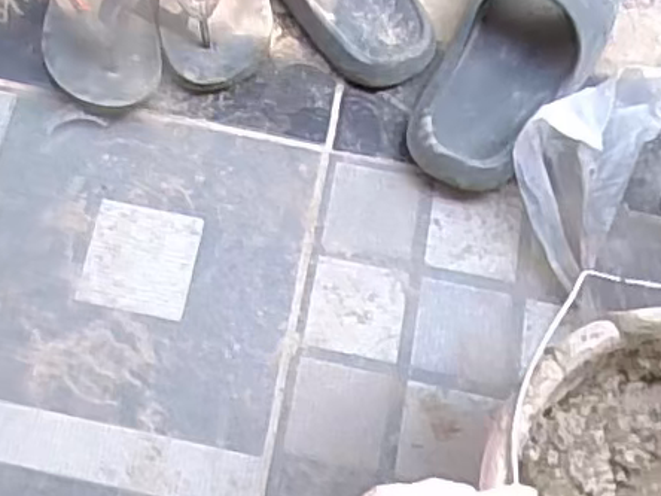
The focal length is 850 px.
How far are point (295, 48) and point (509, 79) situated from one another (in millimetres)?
182

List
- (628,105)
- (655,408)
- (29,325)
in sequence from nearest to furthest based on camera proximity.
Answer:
(655,408) → (29,325) → (628,105)

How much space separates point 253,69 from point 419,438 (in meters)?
0.328

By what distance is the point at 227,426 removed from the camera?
62.9 cm

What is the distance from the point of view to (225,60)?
0.713 meters

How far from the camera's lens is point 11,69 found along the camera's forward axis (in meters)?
0.705

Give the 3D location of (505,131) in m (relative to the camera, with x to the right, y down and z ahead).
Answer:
(0.138, -0.093, 0.697)

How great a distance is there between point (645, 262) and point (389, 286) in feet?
0.643

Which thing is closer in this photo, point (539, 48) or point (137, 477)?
point (137, 477)

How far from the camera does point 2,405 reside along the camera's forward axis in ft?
2.010

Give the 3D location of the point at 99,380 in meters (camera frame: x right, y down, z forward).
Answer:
(-0.173, 0.099, 0.627)

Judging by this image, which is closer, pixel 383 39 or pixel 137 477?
pixel 137 477

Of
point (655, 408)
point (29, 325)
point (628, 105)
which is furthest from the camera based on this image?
point (628, 105)

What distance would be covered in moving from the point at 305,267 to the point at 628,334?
24.8 centimetres

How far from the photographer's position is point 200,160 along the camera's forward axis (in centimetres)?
69.4

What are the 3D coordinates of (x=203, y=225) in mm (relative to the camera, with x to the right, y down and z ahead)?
(-102, -18, 675)

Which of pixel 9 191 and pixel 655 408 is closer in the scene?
pixel 655 408

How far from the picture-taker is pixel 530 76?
2.373 feet

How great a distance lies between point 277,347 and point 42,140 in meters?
0.257

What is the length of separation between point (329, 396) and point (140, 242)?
189 millimetres

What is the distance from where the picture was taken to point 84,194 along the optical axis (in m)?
0.674

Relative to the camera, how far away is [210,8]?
69.3 cm

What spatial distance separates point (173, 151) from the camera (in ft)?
2.278
